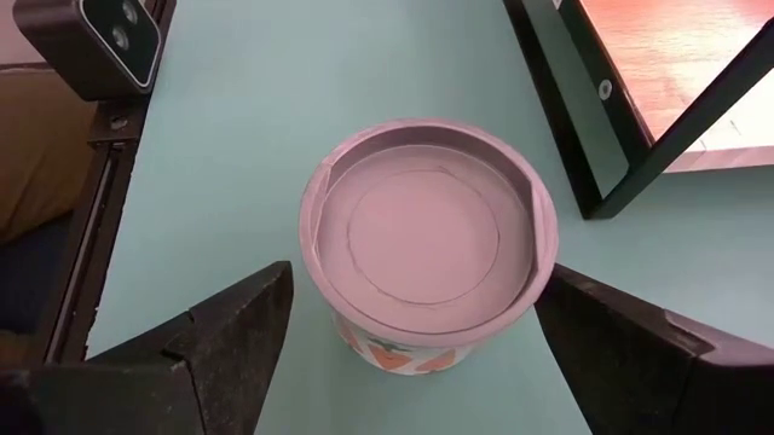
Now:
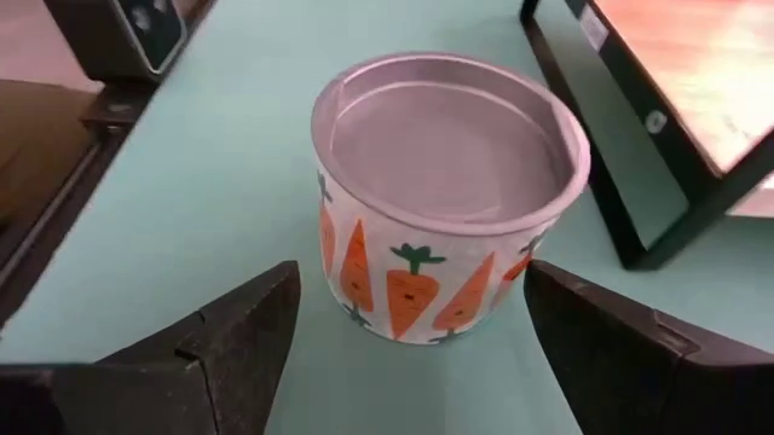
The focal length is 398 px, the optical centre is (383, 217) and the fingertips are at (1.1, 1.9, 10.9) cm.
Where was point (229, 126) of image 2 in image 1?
[223, 127]
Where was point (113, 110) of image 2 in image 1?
[114, 128]
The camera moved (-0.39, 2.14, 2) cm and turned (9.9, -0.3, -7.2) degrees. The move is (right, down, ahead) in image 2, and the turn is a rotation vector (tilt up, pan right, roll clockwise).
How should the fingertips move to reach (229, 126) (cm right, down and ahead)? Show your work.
In image 1: (223, 127)
Lens distortion: small
With the camera's turn undone = (223, 127) rotated by (-9.9, 0.3, 7.2) degrees = (238, 179)
Parallax in y = 179 - 126 = 53 px
Pixels from centre = 179 - 217 = -38 px
Depth = (focal length × move down - pixels from centre × move ahead) / parallax = (398 × 2.14 - (-38) × 2) / 53 = (851.72 - (-76)) / 53 = 927.72 / 53 = 17.5 cm
Right of the camera = (x - centre x) × depth / focal length = (229 - 383) × 17.5 / 398 = -6.8 cm
Down from the camera = (y - centre y) × depth / focal length = (126 - 217) × 17.5 / 398 = -4.0 cm
Offset = (right, down, depth) - fingertips = (-6.8, -4.0, 17.5) - (1.1, 1.9, 10.9) = (-7.9, -5.9, 6.6) cm
If I closed now, would that point be between the fingertips? no
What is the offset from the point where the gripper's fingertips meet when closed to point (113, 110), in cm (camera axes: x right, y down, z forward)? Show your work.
In image 1: (114, 128)
Lens distortion: small
With the camera's turn undone = (114, 128) rotated by (-9.9, 0.3, 7.2) degrees = (134, 167)
Parallax in y = 167 - 110 = 57 px
Pixels from centre = 167 - 217 = -50 px
Depth = (focal length × move down - pixels from centre × move ahead) / parallax = (398 × 2.14 - (-50) × 2) / 57 = (851.72 - (-100)) / 57 = 951.72 / 57 = 16.7 cm
Right of the camera ≈ -11.5 cm
Down from the camera ≈ -4.5 cm
Offset = (right, down, depth) - fingertips = (-11.5, -4.5, 16.7) - (1.1, 1.9, 10.9) = (-12.6, -6.4, 5.8) cm
If I closed now, would that point be between the fingertips? no
